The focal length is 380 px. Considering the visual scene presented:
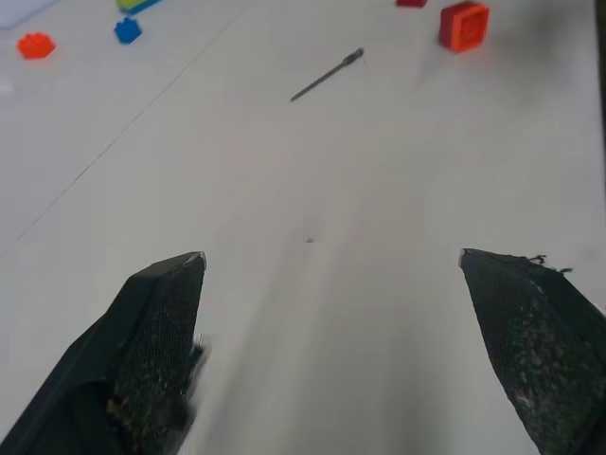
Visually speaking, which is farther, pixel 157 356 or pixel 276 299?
pixel 276 299

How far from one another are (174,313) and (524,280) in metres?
0.073

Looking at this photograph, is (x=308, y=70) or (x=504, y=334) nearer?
(x=504, y=334)

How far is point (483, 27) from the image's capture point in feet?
1.095

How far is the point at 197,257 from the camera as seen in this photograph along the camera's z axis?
0.326 feet

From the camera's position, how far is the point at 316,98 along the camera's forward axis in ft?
1.094

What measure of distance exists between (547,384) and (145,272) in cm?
8.2

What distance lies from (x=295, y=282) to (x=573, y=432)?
0.546 ft

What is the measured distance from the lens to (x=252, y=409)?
0.180m

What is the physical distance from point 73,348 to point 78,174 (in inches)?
12.29

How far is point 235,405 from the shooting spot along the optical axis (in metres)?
0.182

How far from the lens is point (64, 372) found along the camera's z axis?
0.059m

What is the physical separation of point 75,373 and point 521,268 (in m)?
0.085

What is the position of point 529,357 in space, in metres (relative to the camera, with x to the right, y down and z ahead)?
(0.045, 0.025, 0.073)

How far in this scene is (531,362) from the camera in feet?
0.236

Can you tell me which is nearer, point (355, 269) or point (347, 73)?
point (355, 269)

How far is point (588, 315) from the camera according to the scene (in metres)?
0.064

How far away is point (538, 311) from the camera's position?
0.230 ft

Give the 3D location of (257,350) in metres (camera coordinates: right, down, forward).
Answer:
(-0.025, 0.064, 0.199)

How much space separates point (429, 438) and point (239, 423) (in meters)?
0.087

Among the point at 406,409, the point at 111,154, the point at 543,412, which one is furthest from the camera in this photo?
the point at 111,154

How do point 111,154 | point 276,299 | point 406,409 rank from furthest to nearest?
point 111,154
point 276,299
point 406,409

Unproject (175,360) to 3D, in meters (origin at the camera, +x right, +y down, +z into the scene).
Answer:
(-0.027, 0.028, 0.079)
